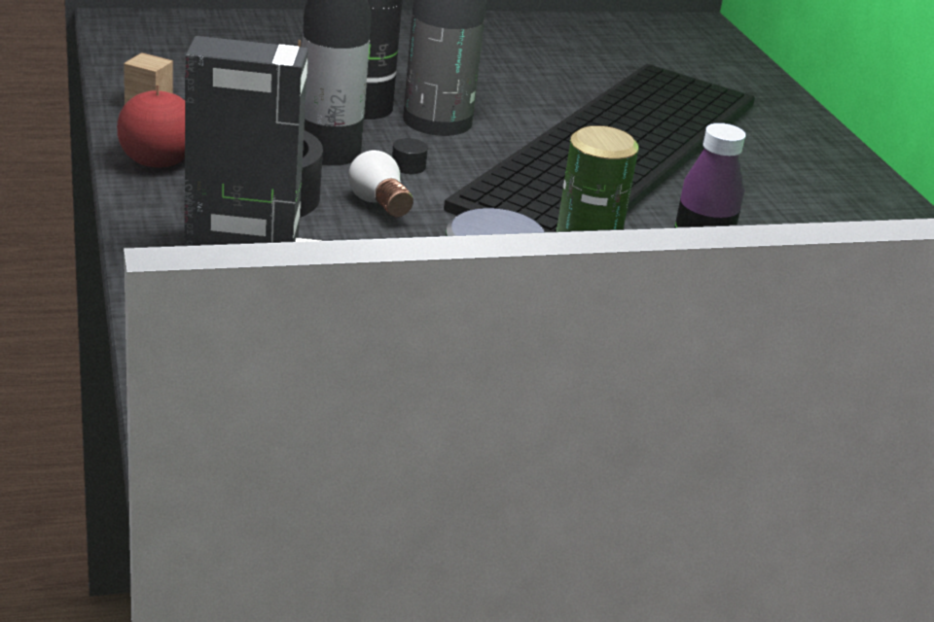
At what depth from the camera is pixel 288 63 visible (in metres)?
1.100

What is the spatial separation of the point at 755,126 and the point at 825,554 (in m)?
0.792

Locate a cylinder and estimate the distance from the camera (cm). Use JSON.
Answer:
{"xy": [410, 155], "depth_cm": 133.6}

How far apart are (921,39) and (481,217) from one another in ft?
1.671

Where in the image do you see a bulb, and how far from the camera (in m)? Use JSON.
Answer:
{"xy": [379, 183], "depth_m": 1.255}

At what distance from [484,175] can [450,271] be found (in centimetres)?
69.0

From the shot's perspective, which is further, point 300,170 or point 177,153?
point 177,153

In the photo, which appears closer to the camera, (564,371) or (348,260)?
(348,260)

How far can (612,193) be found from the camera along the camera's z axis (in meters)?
1.132

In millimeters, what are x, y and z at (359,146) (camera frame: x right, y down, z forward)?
(-100, -154, 1356)

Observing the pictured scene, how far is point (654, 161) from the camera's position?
54.57 inches

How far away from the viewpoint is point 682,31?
175.3 centimetres

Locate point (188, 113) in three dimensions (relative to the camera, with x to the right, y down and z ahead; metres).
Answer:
(-0.215, -0.152, 1.120)

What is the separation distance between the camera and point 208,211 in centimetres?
116.4

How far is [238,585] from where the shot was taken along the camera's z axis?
714 mm

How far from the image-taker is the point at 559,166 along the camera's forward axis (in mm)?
1356

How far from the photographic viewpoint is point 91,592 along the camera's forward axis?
2.061 m

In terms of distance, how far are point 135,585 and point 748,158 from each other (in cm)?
92.2

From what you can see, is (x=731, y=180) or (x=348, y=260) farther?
(x=731, y=180)
